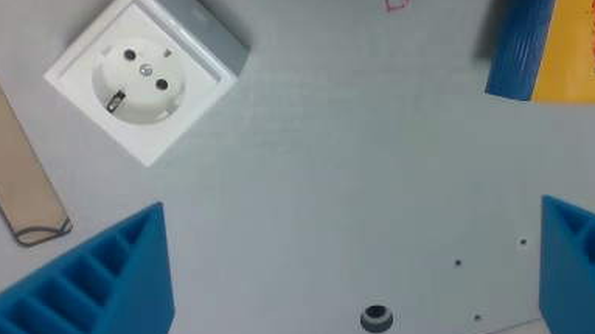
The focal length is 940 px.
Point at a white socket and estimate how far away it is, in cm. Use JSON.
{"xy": [156, 59], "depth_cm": 33.5}
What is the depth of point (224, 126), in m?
0.366
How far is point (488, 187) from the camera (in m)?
0.380
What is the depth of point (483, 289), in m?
0.399
